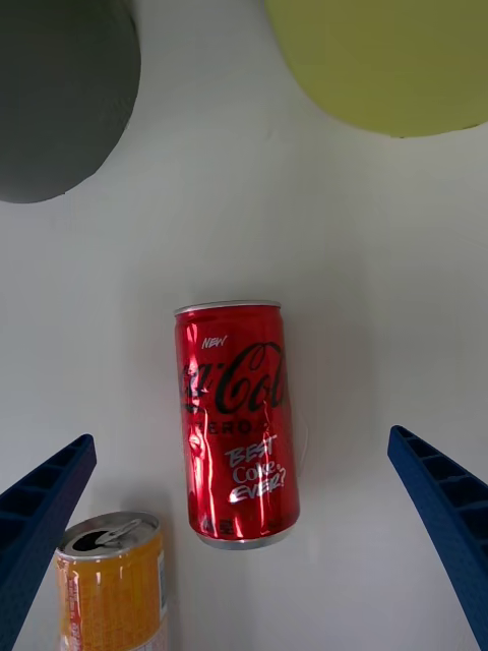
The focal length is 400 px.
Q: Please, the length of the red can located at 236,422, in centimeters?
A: ~10.3 centimeters
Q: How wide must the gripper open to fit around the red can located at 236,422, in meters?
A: ~0.050 meters
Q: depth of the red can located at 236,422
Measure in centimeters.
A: ~16.7 centimeters
